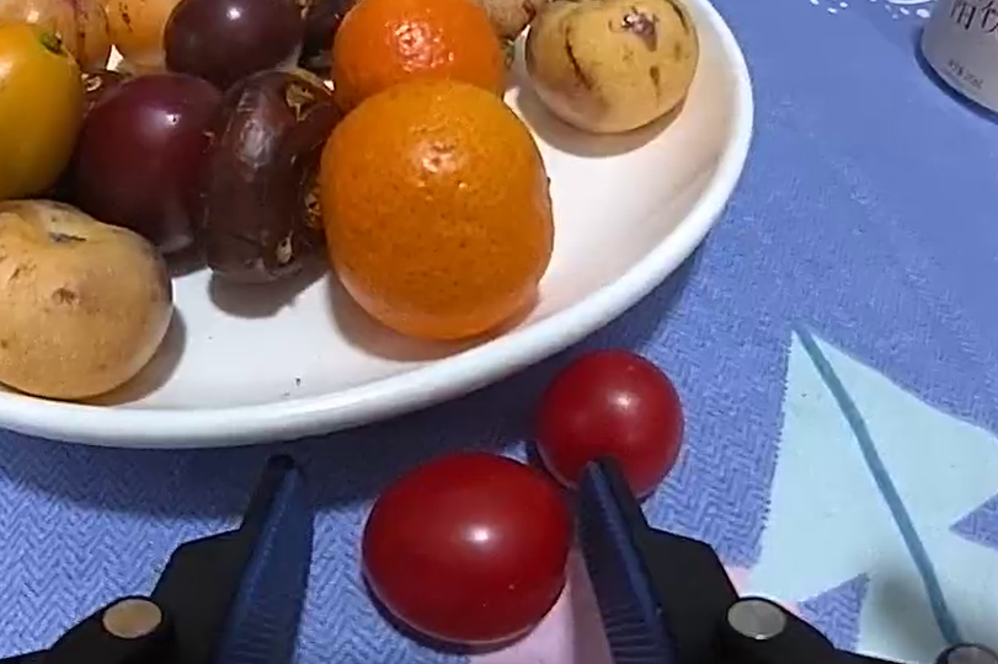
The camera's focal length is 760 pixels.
The white oval plate at (284, 359) stays where it is. Does the red tomato at (469, 536) need to be moved left or right to reach it? left
As seen in the frame, should the red tomato at (469, 536) be carried up or down to reach the white oval plate at (284, 359)? up
Is the red tomato at (469, 536) too wide to be grasped by fingers that can open only to 20 millimeters? True or false? true
